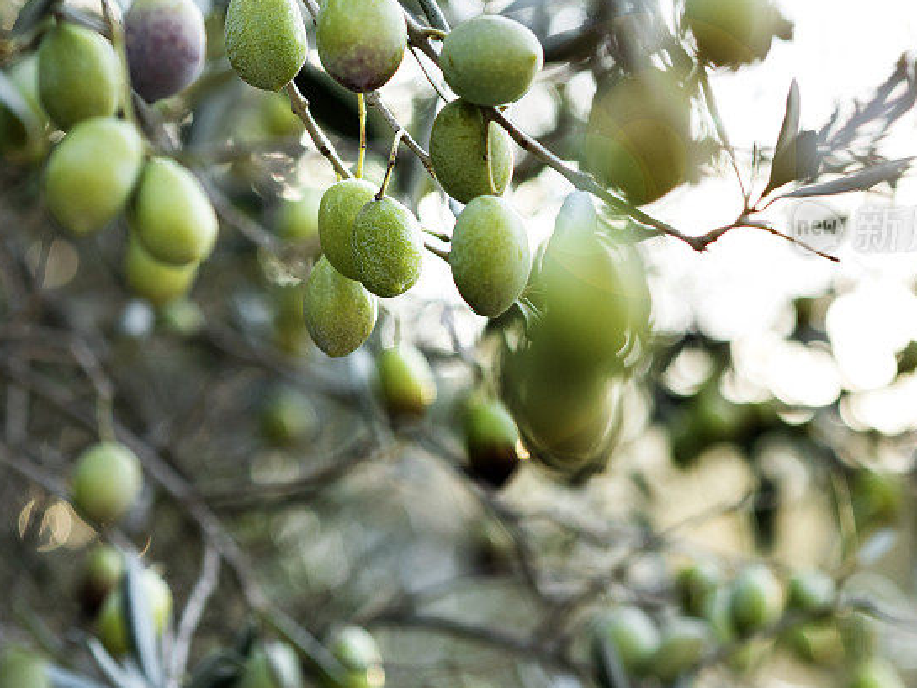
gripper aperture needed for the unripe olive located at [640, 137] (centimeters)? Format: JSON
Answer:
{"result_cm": 1.7}
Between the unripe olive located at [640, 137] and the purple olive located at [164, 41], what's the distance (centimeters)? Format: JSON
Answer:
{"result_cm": 8.9}
